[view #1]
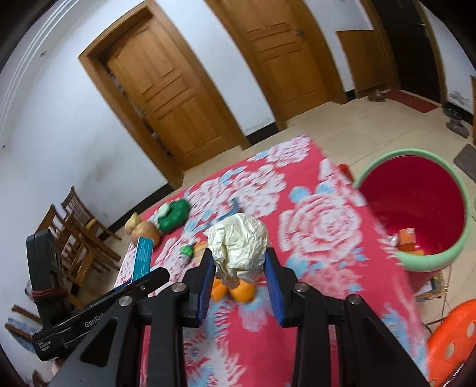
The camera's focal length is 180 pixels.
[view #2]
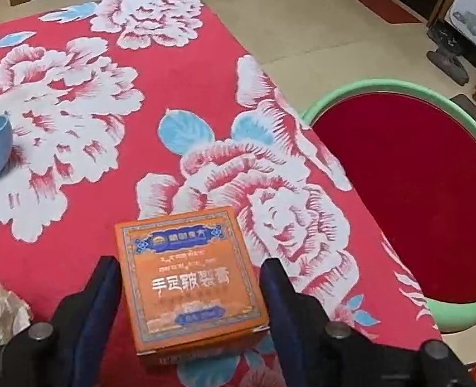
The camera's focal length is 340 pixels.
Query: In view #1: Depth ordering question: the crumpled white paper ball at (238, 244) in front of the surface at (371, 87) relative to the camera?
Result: Yes.
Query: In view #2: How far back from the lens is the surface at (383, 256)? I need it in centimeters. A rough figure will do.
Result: 18 centimeters.
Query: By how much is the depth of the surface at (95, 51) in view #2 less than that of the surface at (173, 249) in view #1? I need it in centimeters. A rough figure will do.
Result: 11 centimeters.
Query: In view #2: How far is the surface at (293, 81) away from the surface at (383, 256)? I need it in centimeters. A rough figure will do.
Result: 108 centimeters.
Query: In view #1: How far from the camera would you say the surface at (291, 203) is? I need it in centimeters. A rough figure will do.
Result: 28 centimeters.
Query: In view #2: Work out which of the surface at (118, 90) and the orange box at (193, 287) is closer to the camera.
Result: The orange box at (193, 287).
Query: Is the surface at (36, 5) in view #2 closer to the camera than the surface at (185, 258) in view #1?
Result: No.
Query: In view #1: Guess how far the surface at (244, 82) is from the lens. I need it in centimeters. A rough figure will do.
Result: 144 centimeters.
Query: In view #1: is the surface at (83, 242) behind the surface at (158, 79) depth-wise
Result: No.
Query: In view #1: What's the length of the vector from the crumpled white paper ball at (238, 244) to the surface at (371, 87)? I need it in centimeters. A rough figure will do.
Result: 266 centimeters.
